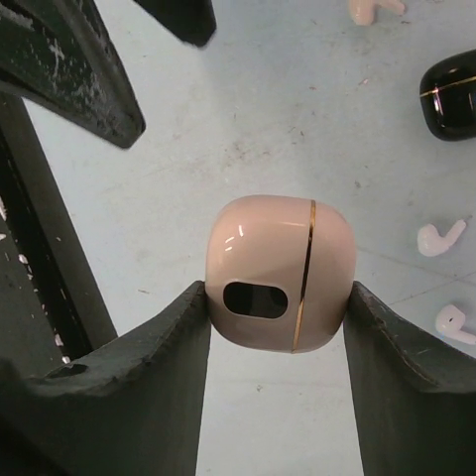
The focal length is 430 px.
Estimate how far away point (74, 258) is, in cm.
25.9
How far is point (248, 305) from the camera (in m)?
0.13
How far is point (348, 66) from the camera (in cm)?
24.0
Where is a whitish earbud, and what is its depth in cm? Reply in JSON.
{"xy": [452, 317], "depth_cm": 25.2}
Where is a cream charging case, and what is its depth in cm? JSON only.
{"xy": [283, 252], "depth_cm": 11.8}
